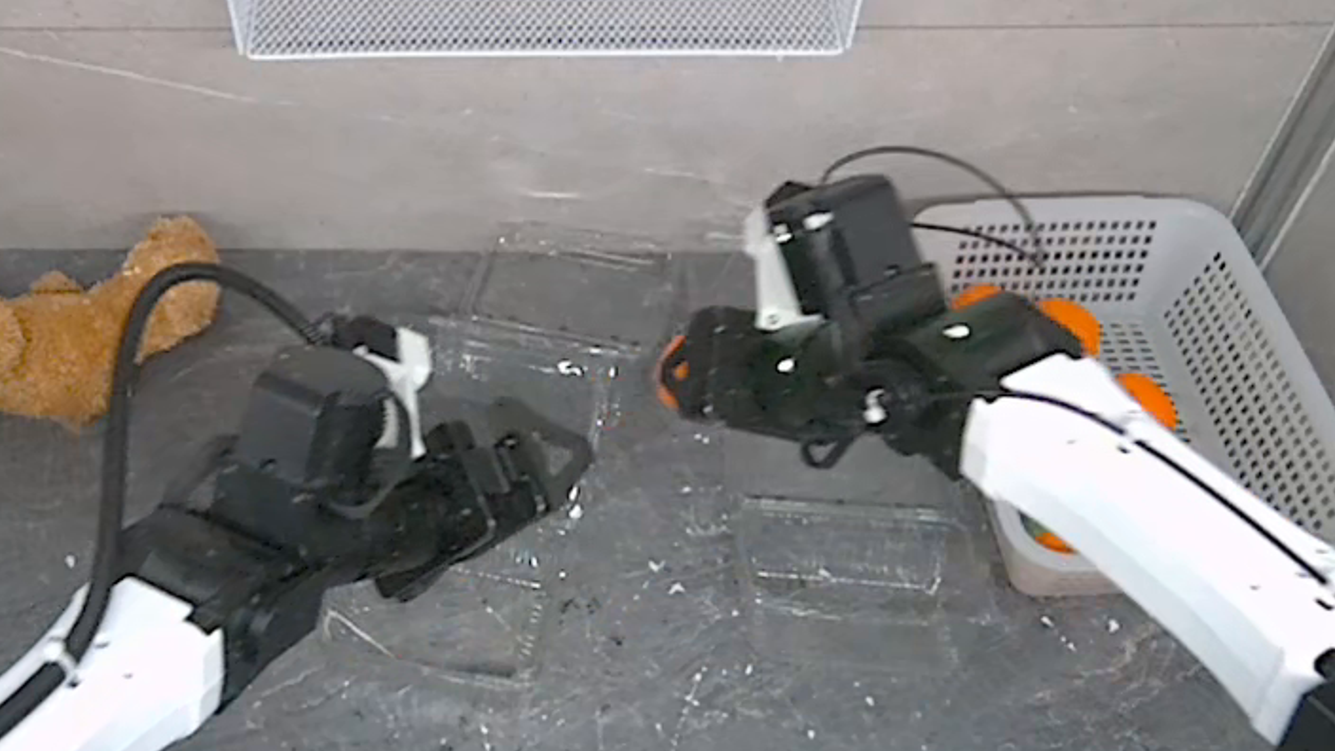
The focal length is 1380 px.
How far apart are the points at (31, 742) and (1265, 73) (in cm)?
106.8
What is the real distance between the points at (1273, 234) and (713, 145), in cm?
50.8
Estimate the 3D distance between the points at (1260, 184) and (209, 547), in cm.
100.6
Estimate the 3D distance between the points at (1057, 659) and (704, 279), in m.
0.428
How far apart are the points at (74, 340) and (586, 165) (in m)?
0.448
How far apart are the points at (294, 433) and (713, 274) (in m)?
0.672
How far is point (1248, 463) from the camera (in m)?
1.054
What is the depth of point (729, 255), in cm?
124.0
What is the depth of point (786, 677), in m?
0.972
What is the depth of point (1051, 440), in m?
0.581
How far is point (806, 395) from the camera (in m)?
0.744
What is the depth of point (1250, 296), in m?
1.080
